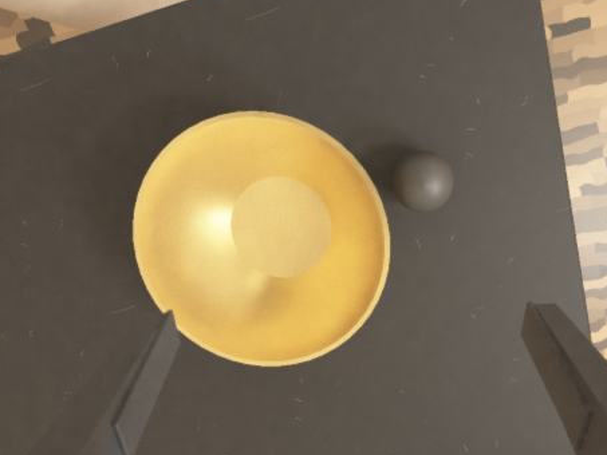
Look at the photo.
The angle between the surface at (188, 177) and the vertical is 34°.
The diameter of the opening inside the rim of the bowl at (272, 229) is 6.0 in.
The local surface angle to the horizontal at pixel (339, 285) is 49°.
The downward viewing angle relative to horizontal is 74°.
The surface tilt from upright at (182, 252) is 36°.
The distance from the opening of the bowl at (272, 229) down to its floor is 2.3 in.
